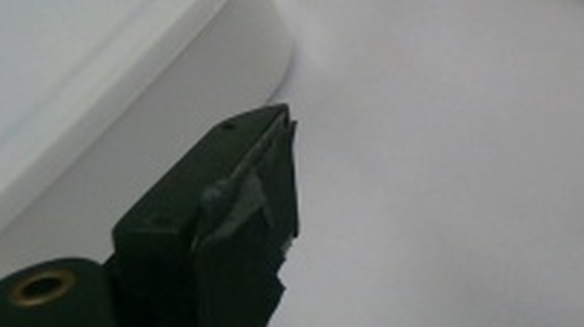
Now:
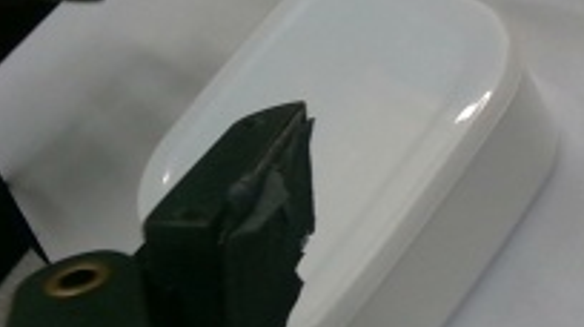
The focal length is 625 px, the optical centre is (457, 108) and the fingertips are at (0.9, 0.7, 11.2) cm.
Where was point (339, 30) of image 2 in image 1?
out of view
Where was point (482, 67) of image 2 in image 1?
out of view
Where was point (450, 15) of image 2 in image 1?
out of view
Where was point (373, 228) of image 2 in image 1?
[51, 118]
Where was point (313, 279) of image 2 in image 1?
out of view
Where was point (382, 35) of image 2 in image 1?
out of view
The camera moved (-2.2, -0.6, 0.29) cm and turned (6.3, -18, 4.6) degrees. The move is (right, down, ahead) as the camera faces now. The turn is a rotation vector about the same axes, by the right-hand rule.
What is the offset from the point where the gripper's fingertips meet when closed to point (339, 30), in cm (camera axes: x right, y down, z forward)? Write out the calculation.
Same point in image 1: out of view, so can't triangulate
Depth by eye ≈ 21.0 cm
Right of the camera = (x - centre x) × depth / focal length = (339 - 457) × 21.0 / 625 = -4.0 cm
Down from the camera = (y - centre y) × depth / focal length = (30 - 108) × 21.0 / 625 = -2.6 cm
Offset = (right, down, depth) - fingertips = (-4.0, -2.6, 21.0) - (0.9, 0.7, 11.2) = (-4.9, -3.3, 9.8) cm
Would the fingertips close on that exact spot? no
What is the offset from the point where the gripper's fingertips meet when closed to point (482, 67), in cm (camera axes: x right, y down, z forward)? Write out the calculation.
Same point in image 1: out of view, so can't triangulate
Depth by eye ≈ 17.3 cm
Right of the camera = (x - centre x) × depth / focal length = (482 - 457) × 17.3 / 625 = 0.7 cm
Down from the camera = (y - centre y) × depth / focal length = (67 - 108) × 17.3 / 625 = -1.1 cm
Offset = (right, down, depth) - fingertips = (0.7, -1.1, 17.3) - (0.9, 0.7, 11.2) = (-0.2, -1.8, 6.1) cm
Would the fingertips close on that exact spot? no
